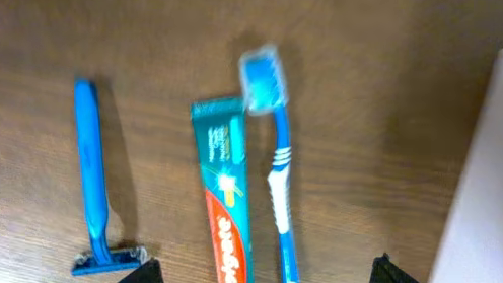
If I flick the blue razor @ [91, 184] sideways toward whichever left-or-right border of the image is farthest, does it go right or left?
right

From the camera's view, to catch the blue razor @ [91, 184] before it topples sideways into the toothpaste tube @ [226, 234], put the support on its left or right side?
right

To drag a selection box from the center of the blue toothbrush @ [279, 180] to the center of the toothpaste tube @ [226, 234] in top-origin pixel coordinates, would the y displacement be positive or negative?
positive

